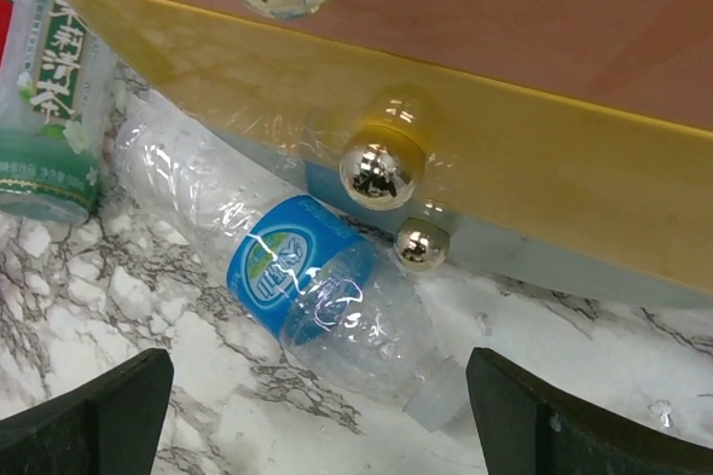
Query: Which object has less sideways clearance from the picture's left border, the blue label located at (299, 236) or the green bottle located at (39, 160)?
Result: The green bottle.
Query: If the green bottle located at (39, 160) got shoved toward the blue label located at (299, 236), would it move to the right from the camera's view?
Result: Yes.
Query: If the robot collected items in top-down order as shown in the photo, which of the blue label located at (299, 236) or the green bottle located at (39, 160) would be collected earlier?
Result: The green bottle.
